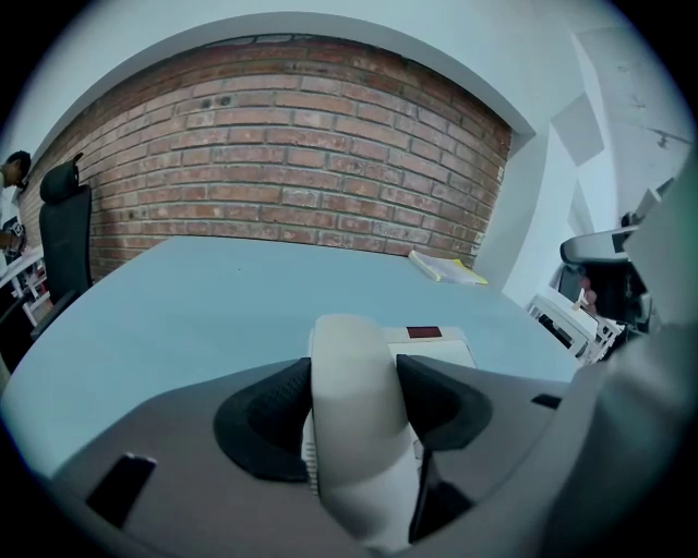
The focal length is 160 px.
Q: please estimate depth for the surface at <328, 238>
Report lengths in mm.
A: 530
Q: distance camera the surface at <316, 144>
Report lengths in mm.
A: 389
Q: If I'm looking through this camera, how far away is the surface at <327, 155>? Report lengths in mm.
A: 409
Q: Am I right that the surface at <410, 158> is closer to the camera than the surface at <252, 137>, or not? Reply YES or NO.
A: NO
Q: What's the spatial distance between the surface at <316, 144> and the surface at <417, 303>? Report lengths in mm.
A: 498
